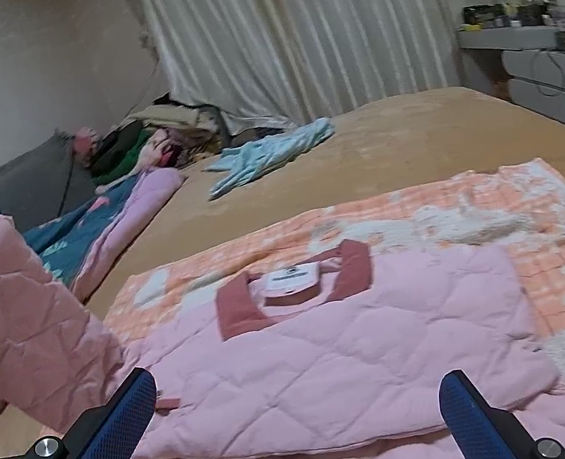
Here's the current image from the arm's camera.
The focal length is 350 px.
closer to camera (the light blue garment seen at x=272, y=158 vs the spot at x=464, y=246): The spot at x=464, y=246.
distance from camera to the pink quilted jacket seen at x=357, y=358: 30 cm.
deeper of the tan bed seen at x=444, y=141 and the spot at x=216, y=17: The spot at x=216, y=17.
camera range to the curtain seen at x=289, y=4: 227 cm.
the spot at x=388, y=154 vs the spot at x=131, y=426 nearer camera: The spot at x=131, y=426.
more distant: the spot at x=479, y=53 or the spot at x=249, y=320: The spot at x=479, y=53.
